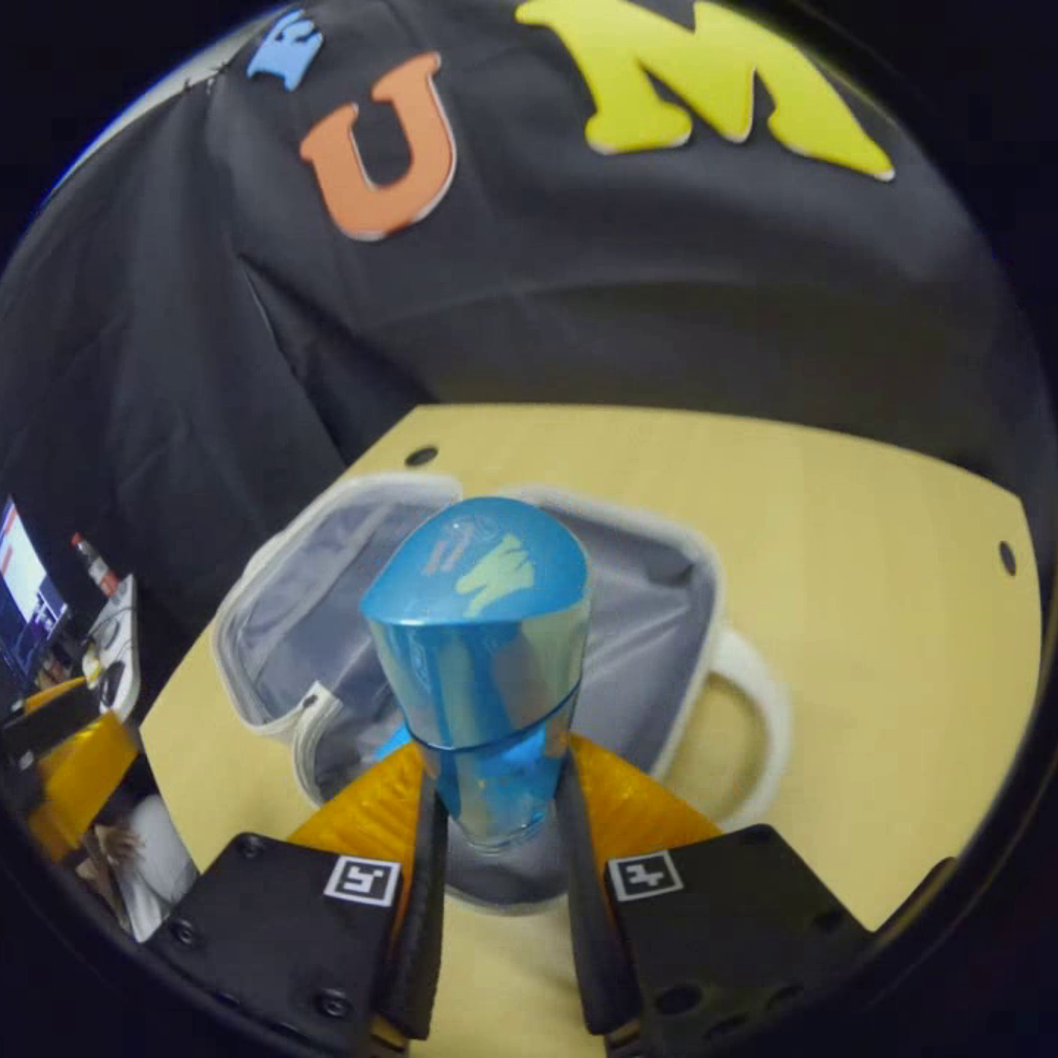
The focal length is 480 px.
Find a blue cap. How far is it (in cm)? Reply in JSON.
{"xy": [475, 604], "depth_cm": 7.2}
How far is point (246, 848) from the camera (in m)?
0.070
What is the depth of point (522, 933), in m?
0.220
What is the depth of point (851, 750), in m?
0.226
